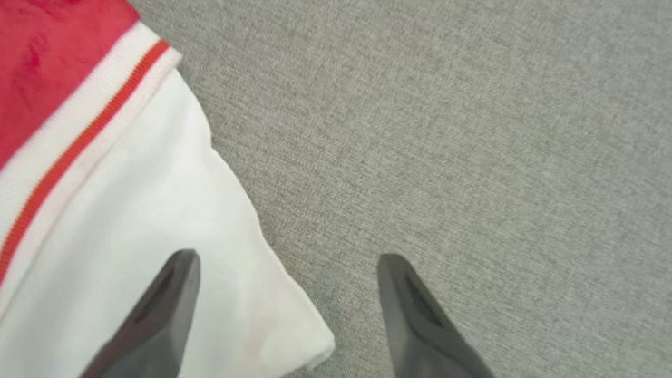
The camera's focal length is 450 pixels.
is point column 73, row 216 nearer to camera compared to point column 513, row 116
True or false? True.
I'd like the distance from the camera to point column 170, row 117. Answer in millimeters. Along the camera's viewing axis, point column 170, row 117 is 129mm out.
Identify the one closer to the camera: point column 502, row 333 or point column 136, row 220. Of point column 502, row 333 and point column 136, row 220, the camera is closer to point column 136, row 220.
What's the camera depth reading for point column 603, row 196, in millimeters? From where the picture was taken, point column 603, row 196 is about 184mm away.
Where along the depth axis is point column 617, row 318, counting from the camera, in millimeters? In camera coordinates, point column 617, row 318 has a depth of 179mm.
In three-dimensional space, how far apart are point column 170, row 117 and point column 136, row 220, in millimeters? A straight line from point column 170, row 117 to point column 136, row 220 would be 33mm long.
